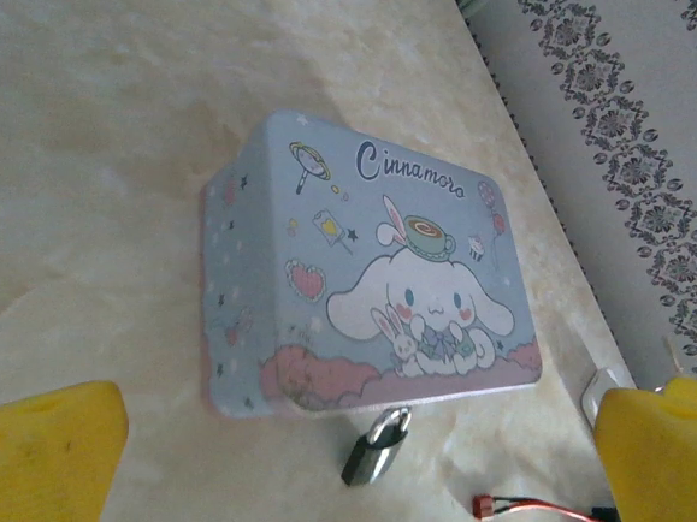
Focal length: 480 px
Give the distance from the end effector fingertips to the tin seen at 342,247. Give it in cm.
Around 11.4 centimeters.

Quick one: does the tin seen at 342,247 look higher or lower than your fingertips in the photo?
Higher.

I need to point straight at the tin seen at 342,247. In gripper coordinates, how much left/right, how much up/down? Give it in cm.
Left by 0.8 centimeters, down by 2.1 centimeters.

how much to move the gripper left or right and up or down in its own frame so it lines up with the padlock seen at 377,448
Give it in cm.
Right by 0.9 centimeters, down by 12.8 centimeters.

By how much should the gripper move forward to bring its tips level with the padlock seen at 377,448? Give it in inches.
Around 3.8 inches.

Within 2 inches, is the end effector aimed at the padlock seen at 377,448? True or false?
False.

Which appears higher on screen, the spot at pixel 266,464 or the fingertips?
The fingertips.

